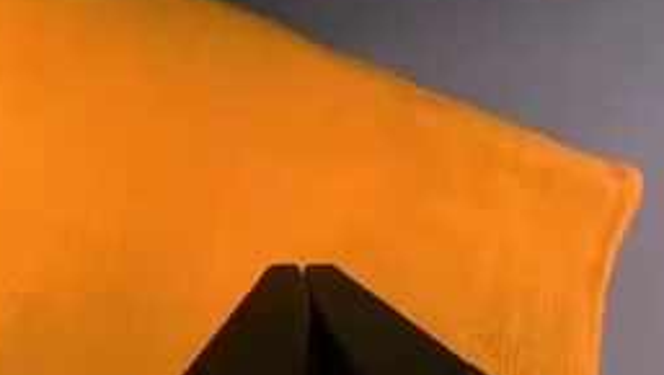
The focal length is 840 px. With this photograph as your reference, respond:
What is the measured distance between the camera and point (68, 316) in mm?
118

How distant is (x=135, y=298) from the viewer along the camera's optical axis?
4.79 inches

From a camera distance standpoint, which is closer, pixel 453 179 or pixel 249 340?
pixel 249 340

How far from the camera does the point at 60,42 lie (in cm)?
12.3

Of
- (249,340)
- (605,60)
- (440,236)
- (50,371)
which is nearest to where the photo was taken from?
(249,340)

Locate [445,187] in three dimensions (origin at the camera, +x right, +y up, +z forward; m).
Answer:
(0.018, 0.000, 0.138)

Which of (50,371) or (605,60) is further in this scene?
(605,60)

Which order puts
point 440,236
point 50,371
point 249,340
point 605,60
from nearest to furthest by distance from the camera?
point 249,340
point 50,371
point 440,236
point 605,60

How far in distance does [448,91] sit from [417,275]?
1.34 inches

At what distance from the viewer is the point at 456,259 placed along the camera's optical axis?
137 mm

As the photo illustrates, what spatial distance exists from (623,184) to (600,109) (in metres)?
0.016

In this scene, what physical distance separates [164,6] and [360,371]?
0.074 m

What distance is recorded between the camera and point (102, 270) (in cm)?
12.1

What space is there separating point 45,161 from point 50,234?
0.43 inches

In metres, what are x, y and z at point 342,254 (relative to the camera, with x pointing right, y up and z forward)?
(0.001, -0.010, 0.132)

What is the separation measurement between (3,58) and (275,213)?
0.156 feet

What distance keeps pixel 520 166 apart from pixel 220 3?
5.6 centimetres

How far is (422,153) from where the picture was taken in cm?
13.8

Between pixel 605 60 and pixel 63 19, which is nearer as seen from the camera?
pixel 63 19

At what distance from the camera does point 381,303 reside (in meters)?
0.094

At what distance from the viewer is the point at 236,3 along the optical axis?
5.46 inches

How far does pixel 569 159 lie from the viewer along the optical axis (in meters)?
0.145

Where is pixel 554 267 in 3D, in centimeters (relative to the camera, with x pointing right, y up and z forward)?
(3.5, -1.3, 14.2)
